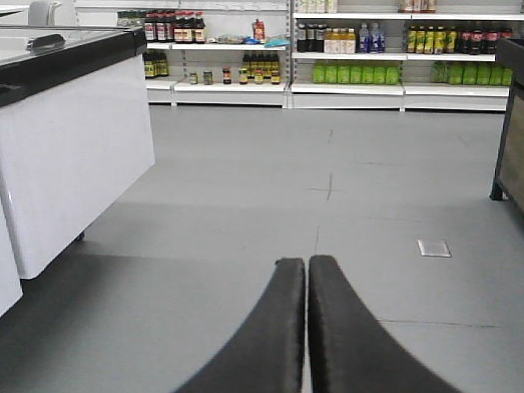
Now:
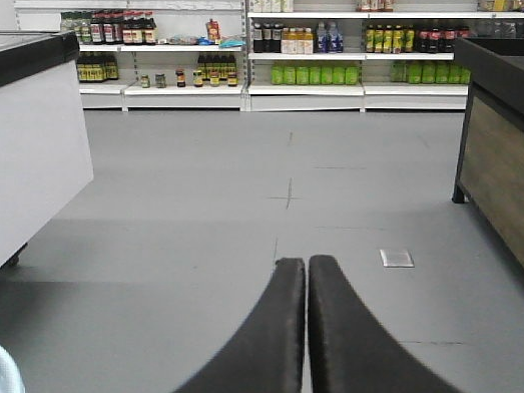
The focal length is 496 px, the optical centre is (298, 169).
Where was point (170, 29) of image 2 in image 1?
[218, 29]
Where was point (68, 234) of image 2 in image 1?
[127, 215]
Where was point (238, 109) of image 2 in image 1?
[281, 106]
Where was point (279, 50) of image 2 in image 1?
[321, 50]
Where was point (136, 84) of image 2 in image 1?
[185, 81]
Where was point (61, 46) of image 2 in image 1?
[132, 41]
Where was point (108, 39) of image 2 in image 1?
[160, 37]
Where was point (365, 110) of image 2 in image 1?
[404, 110]
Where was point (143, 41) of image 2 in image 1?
[193, 40]
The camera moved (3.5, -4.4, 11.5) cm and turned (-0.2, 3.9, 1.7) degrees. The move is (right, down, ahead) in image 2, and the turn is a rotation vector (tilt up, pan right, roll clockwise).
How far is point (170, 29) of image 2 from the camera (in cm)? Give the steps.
In image 1: (218, 29)
Lens distortion: small
With the camera's turn undone = (218, 29) rotated by (0.2, -3.9, -1.7) degrees = (179, 28)
Disparity in x = 179 - 170 = 9 px, too small to triangulate
Depth ≈ 407.8 cm
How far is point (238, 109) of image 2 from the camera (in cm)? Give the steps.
In image 1: (281, 106)
Lens distortion: small
With the camera's turn undone = (281, 106) rotated by (0.2, -3.9, -1.7) degrees = (245, 105)
Disparity in x = 245 - 238 = 7 px, too small to triangulate
Depth ≈ 394.5 cm
